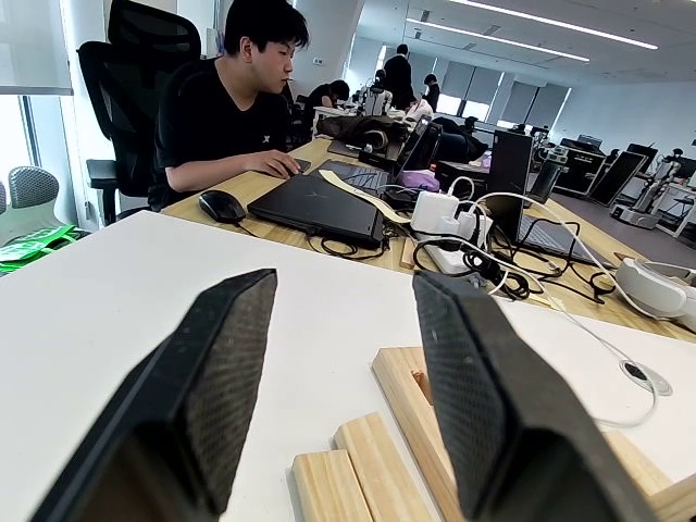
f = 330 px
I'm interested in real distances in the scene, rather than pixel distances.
Point [135, 26] and point [526, 147] are 49.6 in apart.
From the viewpoint of this photo, point [36, 477] is 7.9 in away.
Point [126, 151] is at a depth of 43.8 in.
Point [526, 147] sits 31.1 in from the camera.
Of point [527, 270] and point [110, 100], the more remote from the camera is point [110, 100].
The camera sees point [135, 26] at a depth of 42.1 in.
The photo places point [635, 476] at a depth of 10.3 in.
